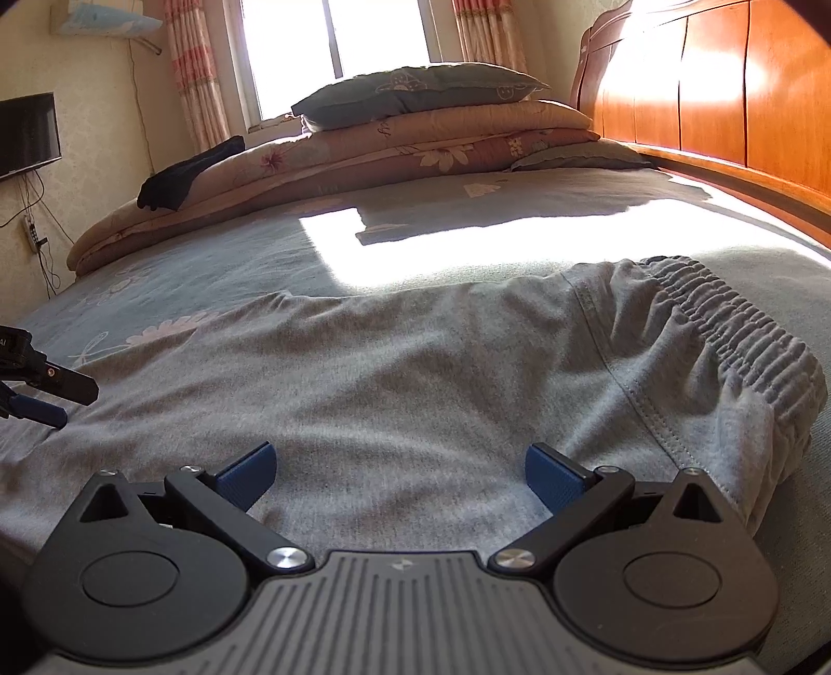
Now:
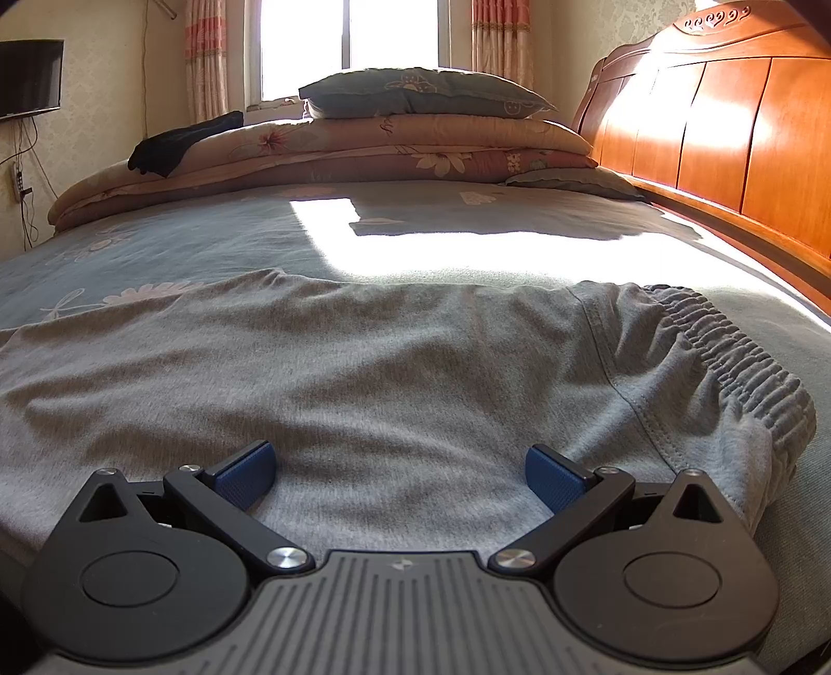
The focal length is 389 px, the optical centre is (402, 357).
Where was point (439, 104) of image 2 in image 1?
[432, 99]
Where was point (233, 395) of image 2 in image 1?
[244, 420]
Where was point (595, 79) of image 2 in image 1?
[585, 50]
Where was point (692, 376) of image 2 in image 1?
[689, 352]
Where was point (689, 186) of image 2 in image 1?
[692, 145]
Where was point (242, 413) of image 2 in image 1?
[251, 436]
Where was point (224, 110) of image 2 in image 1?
[225, 136]
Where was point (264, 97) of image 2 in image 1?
[263, 117]
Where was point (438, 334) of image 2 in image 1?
[432, 339]
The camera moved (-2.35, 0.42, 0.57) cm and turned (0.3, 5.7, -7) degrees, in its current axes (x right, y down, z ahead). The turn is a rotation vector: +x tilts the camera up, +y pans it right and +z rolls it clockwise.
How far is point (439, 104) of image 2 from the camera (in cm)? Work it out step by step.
Match in image 1: (432, 99)
Lens distortion: too large to triangulate
Depth ≈ 88.6 cm
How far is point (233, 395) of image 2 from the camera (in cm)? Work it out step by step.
Match in image 1: (244, 420)
Lens distortion: too large to triangulate
Depth ≈ 17.7 cm
